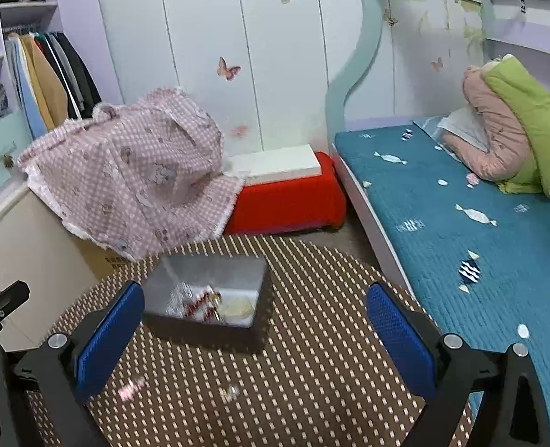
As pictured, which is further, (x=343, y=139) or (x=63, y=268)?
(x=343, y=139)

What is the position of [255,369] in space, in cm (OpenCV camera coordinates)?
(-1.9, 15.9, 27.3)

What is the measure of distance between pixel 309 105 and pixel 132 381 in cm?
145.8

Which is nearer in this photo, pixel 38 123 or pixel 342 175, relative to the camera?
pixel 38 123

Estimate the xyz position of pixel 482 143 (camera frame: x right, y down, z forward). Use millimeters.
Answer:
(929, -330, 941)

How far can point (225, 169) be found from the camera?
1371 mm

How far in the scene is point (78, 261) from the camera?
3.324 feet

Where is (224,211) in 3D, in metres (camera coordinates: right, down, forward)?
(-0.236, -0.055, 1.282)

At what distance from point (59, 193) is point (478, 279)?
4.602 feet

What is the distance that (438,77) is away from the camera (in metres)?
1.27

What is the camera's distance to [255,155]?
1.51 m

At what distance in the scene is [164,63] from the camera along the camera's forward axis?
1.20 metres

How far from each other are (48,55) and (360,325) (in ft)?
5.00

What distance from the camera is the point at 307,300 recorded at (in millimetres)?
341

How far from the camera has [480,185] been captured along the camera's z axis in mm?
925

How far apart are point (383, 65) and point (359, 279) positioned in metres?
1.38

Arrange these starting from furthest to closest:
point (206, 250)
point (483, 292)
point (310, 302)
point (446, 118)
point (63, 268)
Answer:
1. point (446, 118)
2. point (63, 268)
3. point (483, 292)
4. point (206, 250)
5. point (310, 302)

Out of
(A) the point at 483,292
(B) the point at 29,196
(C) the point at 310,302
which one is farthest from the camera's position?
(B) the point at 29,196

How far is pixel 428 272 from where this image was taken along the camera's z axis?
66.8 centimetres

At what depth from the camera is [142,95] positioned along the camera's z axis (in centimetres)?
128.7

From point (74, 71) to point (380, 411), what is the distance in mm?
1624

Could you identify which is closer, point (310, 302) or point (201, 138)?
point (310, 302)

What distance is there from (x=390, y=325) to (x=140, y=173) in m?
0.93
